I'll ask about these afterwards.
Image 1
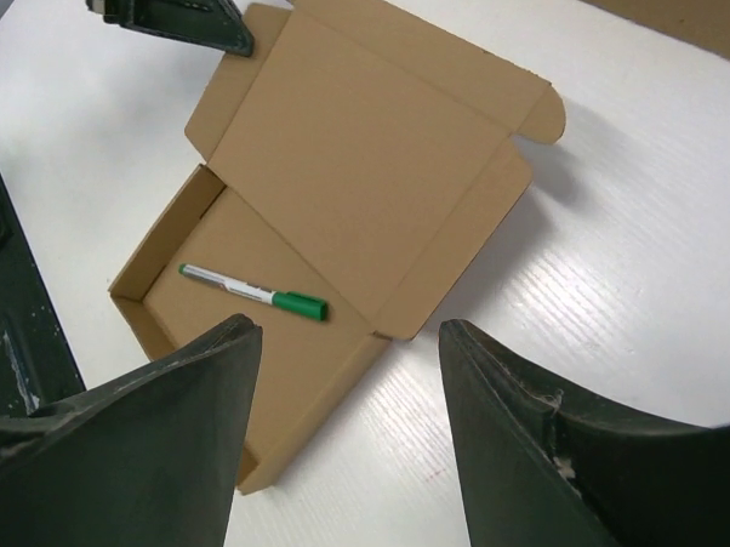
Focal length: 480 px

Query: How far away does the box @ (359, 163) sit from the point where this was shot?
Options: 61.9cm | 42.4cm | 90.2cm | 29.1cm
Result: 29.1cm
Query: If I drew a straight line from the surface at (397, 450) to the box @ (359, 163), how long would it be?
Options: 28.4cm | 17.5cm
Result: 17.5cm
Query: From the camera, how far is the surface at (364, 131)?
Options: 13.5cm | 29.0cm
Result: 29.0cm
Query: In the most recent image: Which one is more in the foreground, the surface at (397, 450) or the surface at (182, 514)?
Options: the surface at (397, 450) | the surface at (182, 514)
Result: the surface at (182, 514)
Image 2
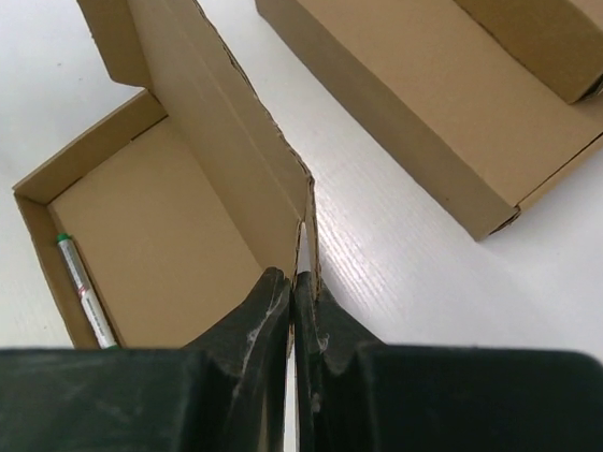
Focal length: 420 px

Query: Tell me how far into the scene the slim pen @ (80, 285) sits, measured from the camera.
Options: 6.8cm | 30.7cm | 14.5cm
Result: 30.7cm
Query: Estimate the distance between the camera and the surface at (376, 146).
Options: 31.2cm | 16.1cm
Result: 31.2cm
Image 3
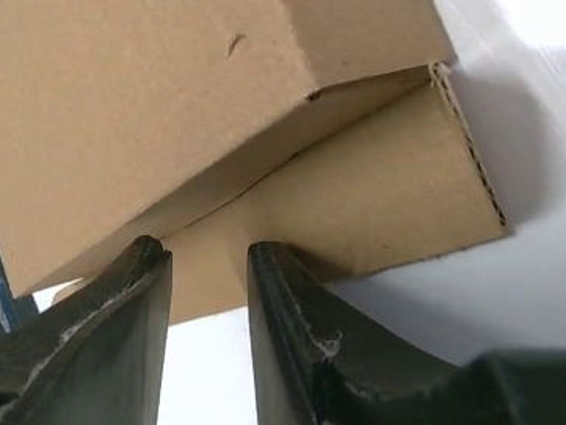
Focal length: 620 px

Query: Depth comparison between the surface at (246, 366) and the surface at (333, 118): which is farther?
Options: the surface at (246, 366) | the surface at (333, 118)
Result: the surface at (246, 366)
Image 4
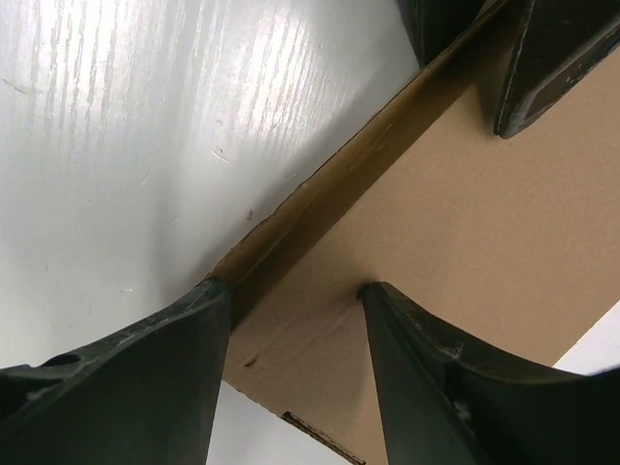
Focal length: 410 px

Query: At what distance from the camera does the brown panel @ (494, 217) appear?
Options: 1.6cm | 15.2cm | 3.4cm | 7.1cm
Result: 15.2cm
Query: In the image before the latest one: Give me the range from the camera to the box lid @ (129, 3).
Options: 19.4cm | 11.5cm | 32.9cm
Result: 11.5cm
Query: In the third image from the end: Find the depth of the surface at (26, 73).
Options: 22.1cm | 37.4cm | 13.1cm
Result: 37.4cm
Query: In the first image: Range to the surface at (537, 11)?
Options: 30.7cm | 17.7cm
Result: 30.7cm
